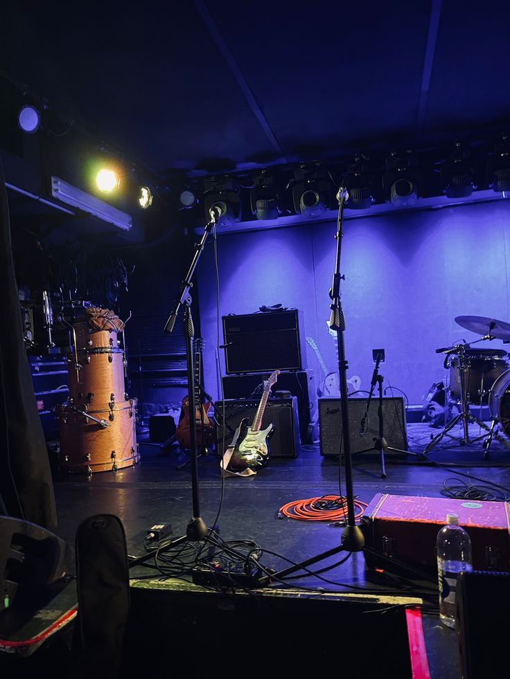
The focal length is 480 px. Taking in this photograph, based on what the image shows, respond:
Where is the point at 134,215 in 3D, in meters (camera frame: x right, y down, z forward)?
(-1.67, -1.71, 6.58)

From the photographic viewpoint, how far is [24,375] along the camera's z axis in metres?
2.15

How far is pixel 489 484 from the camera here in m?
3.31

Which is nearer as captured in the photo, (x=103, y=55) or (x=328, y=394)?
(x=103, y=55)

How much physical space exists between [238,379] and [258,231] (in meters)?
2.68

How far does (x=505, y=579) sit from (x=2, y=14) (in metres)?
4.17

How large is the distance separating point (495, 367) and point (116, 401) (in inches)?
140

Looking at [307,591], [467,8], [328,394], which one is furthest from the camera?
[328,394]

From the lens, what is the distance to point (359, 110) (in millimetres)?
4871

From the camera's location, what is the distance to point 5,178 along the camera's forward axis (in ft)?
13.2

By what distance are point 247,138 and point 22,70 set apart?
7.67ft

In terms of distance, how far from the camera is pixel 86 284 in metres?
6.35

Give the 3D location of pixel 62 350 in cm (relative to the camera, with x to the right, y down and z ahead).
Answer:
(-190, 11, 469)

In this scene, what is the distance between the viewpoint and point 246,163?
237 inches

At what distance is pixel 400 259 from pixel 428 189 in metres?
1.03

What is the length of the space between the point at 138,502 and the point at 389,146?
4906 millimetres

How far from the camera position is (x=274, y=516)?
9.58ft

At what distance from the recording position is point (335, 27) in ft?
11.7

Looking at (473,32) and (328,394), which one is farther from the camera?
(328,394)

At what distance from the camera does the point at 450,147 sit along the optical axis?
575 centimetres

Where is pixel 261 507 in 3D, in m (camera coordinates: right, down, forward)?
(0.04, 1.10, 3.14)

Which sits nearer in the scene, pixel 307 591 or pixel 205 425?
pixel 307 591

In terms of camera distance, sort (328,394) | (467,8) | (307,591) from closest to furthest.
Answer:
(307,591) → (467,8) → (328,394)
